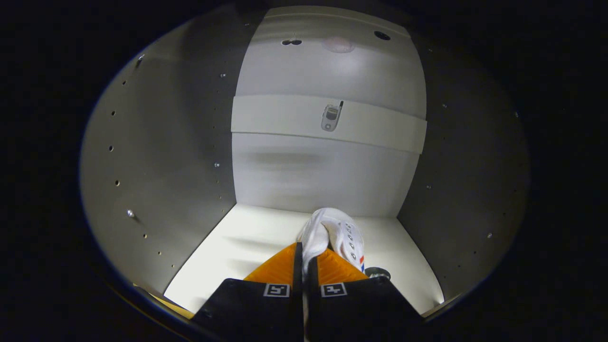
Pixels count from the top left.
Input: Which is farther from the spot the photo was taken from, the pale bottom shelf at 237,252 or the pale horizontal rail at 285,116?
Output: the pale horizontal rail
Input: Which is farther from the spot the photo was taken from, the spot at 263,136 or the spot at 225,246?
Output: the spot at 263,136
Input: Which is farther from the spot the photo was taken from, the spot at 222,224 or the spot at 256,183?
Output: the spot at 256,183
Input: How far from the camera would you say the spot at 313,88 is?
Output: 207mm
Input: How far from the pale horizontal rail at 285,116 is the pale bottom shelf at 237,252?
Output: 236mm
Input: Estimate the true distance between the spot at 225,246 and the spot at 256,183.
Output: 142mm
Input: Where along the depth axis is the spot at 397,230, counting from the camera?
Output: 247mm
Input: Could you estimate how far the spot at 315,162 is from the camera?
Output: 253mm
